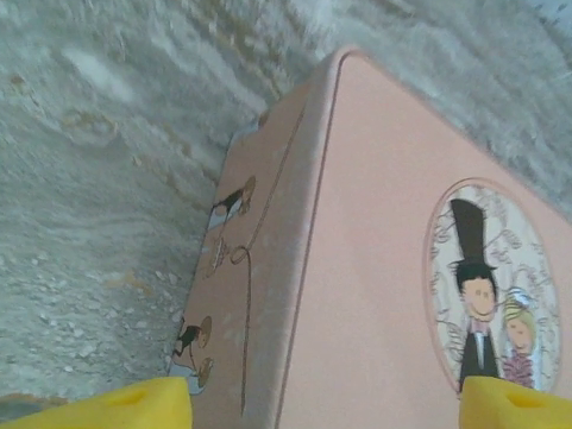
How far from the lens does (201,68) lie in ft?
0.818

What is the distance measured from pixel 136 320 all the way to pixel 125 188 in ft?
0.188

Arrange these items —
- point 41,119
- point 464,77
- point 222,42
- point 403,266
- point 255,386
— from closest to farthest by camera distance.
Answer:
point 255,386 → point 403,266 → point 41,119 → point 222,42 → point 464,77

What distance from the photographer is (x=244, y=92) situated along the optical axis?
0.861 feet

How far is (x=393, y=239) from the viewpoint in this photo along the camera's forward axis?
0.577 feet

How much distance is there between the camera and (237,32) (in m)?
0.270

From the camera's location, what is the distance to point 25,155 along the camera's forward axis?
0.189 m

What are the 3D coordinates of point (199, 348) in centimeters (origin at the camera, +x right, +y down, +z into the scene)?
(-3.4, 5.2, 18.2)

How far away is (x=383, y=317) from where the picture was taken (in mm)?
163

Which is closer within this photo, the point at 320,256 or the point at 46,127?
the point at 320,256

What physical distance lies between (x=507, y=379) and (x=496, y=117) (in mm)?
316

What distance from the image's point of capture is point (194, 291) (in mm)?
210

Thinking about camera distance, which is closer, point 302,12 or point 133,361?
point 133,361

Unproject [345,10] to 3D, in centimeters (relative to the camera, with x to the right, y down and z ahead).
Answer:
(4.3, -14.8, 33.8)

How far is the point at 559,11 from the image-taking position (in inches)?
24.12

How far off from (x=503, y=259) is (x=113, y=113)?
0.196 meters

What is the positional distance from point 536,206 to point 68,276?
24.1 centimetres

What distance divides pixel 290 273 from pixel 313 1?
0.237 meters

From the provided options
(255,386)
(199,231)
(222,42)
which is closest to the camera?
(255,386)

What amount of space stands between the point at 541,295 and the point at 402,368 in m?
0.119

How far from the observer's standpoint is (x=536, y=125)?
498 mm

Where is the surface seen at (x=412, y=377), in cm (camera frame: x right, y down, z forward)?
(4.6, 5.9, 16.4)

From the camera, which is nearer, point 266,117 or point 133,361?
point 133,361
